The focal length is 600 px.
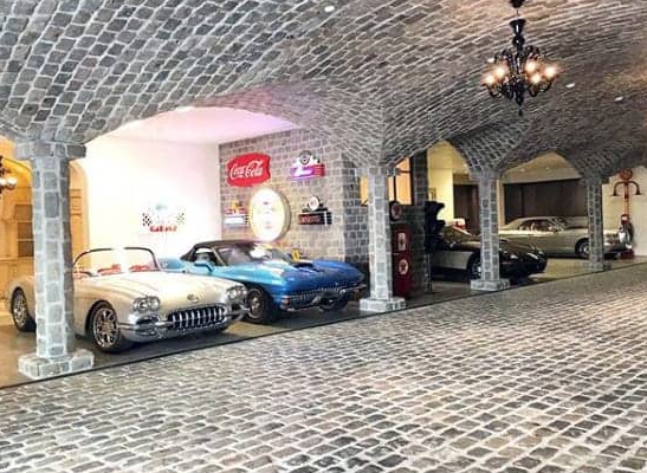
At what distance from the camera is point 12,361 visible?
20.4 feet

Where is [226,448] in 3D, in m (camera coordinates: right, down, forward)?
(-0.58, 1.26, 3.54)

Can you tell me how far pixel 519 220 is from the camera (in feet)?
59.5

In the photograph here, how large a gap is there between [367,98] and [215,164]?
555cm

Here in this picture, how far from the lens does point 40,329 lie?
5.57m

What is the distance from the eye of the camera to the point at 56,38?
4525 mm

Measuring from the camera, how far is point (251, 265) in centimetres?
824

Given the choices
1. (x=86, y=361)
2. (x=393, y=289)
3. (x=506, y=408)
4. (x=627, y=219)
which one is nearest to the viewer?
(x=506, y=408)

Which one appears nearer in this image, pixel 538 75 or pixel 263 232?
pixel 538 75

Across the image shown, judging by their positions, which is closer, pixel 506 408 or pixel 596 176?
pixel 506 408

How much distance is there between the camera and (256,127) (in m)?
10.3

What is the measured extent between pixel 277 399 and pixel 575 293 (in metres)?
7.04

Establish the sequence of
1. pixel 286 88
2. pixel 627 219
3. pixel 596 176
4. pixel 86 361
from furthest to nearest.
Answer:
1. pixel 627 219
2. pixel 596 176
3. pixel 286 88
4. pixel 86 361

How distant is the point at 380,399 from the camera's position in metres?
4.43

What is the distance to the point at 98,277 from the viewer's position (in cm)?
717

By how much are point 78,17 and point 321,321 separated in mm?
4970

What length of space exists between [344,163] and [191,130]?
2722mm

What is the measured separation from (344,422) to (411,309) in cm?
511

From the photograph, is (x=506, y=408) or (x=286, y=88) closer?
(x=506, y=408)

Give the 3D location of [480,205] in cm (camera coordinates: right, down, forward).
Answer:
(301, -60, 1142)

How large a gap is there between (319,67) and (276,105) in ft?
4.77

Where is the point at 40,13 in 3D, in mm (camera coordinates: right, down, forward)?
(-1982, -1563, 4193)

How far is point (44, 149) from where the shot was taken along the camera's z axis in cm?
555
